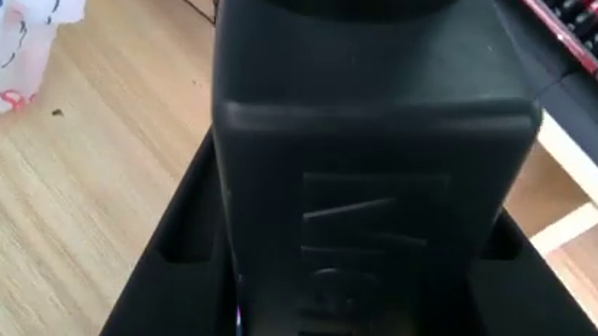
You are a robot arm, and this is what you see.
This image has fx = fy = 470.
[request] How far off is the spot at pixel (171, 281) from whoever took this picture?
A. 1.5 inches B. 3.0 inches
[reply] B
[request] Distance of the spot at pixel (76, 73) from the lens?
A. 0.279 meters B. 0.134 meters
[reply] A
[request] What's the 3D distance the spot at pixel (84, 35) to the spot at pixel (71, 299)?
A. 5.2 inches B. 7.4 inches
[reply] B
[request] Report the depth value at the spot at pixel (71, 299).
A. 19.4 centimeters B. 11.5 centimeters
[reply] A
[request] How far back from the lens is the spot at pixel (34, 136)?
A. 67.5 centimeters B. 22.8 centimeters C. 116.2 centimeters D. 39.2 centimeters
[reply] B
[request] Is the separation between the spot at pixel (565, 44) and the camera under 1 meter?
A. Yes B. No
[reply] B
